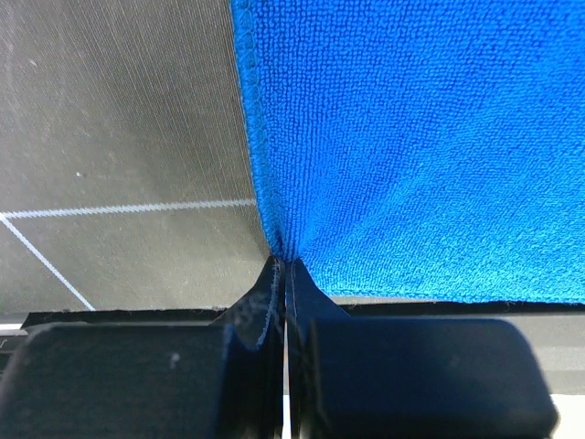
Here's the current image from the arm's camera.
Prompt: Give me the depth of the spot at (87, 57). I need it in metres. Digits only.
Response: 0.090

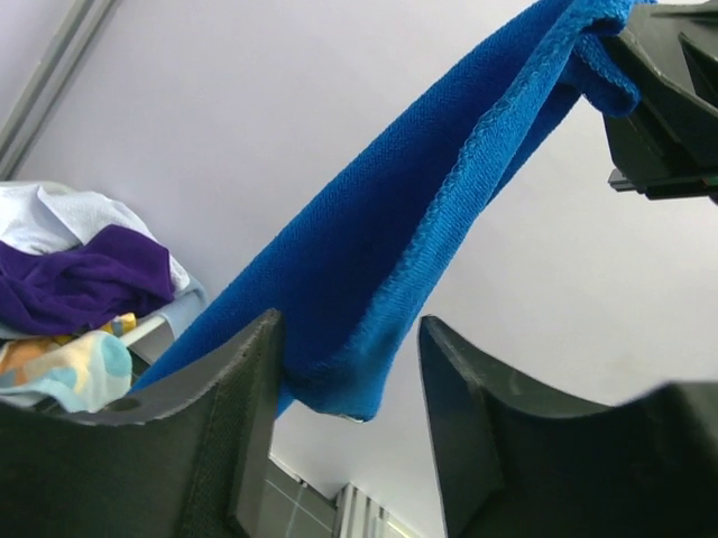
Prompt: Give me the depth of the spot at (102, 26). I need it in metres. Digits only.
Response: 0.586

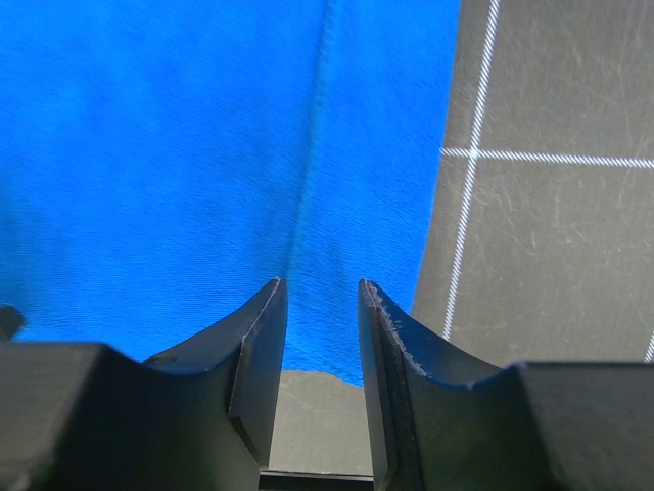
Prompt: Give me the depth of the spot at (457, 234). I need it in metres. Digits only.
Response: 0.187

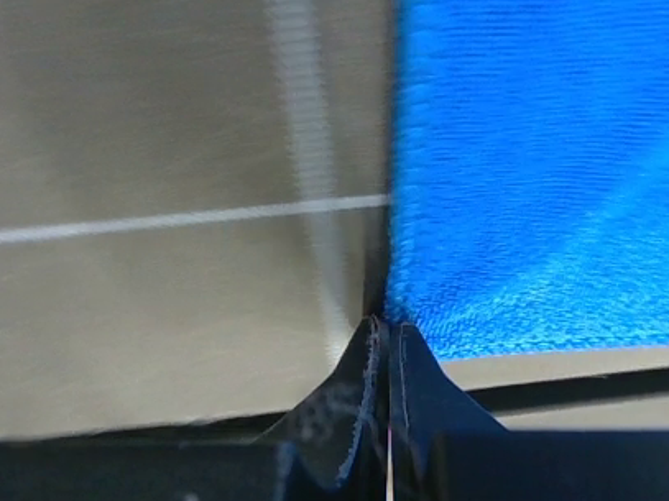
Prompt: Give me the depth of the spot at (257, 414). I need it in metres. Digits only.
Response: 0.176

